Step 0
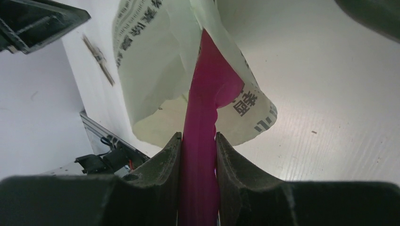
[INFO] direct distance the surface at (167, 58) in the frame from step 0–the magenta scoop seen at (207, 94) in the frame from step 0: 53 mm.
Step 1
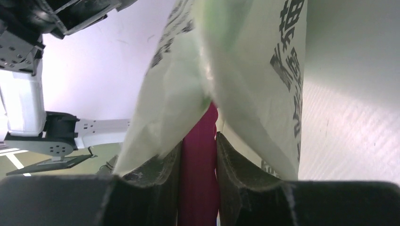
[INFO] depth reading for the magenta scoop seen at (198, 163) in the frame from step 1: 116 mm.
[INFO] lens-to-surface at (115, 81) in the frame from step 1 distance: 793 mm.
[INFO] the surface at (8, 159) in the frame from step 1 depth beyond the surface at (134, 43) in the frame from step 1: 114 mm.
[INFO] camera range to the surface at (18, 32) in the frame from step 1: 290 mm.
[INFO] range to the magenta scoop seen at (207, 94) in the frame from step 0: 152 mm.
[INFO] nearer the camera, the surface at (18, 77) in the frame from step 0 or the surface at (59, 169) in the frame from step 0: The surface at (59, 169) in the frame from step 0.
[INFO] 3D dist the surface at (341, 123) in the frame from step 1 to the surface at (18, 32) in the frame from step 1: 421 mm.
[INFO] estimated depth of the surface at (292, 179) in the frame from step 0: 305 mm.
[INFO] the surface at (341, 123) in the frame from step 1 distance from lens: 175 mm.
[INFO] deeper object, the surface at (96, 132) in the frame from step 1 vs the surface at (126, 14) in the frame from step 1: The surface at (126, 14) in the frame from step 1.
